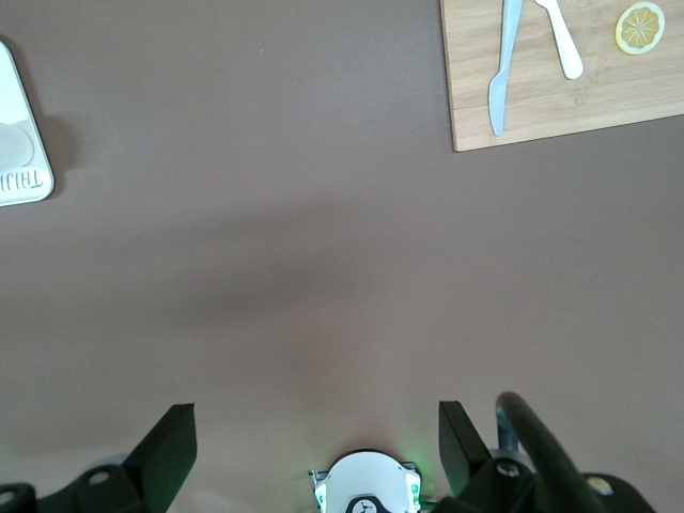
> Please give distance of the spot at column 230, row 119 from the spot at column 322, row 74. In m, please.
0.140 m
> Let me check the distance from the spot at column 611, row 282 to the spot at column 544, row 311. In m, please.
0.108 m
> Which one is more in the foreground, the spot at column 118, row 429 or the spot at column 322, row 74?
The spot at column 322, row 74
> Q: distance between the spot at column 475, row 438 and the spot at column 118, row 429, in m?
0.775 m
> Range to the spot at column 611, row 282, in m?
0.626 m
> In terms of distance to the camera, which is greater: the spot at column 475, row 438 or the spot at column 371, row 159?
The spot at column 371, row 159
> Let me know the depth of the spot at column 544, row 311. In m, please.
0.642 m
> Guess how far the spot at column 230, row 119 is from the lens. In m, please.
0.570 m
